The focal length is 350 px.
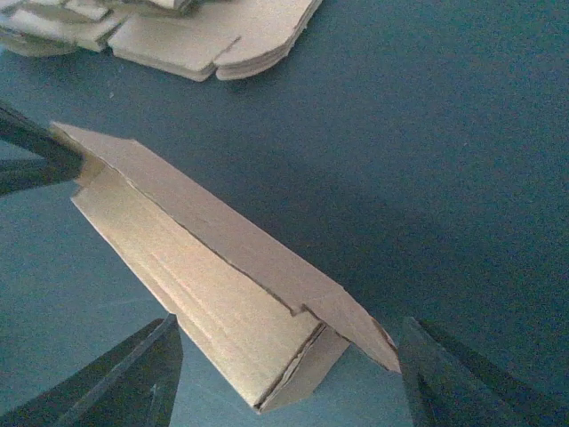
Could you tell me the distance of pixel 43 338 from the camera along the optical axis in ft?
0.990

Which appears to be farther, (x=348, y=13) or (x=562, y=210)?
(x=348, y=13)

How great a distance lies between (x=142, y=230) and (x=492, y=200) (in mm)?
224

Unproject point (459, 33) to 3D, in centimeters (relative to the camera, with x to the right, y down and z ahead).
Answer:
(15.1, -15.3, 29.1)

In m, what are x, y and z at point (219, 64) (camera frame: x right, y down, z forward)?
(-0.058, -0.142, 0.328)

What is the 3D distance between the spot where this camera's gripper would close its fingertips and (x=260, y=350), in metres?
0.063

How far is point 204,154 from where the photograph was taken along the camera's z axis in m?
0.324

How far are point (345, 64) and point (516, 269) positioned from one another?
216 millimetres

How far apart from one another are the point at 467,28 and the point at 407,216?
0.178 metres

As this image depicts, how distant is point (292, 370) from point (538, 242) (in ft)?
0.586

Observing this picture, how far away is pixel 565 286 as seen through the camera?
0.667 ft

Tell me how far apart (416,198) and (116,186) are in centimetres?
20.1

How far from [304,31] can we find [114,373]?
35.8 centimetres

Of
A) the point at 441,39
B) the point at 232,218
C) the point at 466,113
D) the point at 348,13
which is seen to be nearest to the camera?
the point at 232,218

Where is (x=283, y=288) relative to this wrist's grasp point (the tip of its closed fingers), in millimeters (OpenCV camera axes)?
(-2, -6, 35)

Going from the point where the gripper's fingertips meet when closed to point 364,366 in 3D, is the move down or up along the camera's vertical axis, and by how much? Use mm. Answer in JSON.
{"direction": "down", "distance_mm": 63}

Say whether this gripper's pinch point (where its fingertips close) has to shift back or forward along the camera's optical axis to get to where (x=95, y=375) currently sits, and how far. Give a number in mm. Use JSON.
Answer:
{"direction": "back", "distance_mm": 34}

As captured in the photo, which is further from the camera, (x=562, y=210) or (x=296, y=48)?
(x=296, y=48)

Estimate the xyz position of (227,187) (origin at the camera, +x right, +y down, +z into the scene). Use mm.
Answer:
(-47, -24, 303)

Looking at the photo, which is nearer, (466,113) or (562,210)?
(562,210)

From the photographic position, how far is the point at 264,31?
0.346 meters

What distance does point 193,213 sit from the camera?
0.525ft

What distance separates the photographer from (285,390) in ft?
0.509

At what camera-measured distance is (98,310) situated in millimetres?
295

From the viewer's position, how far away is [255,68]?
32.9 cm

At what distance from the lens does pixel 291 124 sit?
307 millimetres

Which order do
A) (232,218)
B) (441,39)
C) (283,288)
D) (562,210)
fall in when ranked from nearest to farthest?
(283,288)
(232,218)
(562,210)
(441,39)
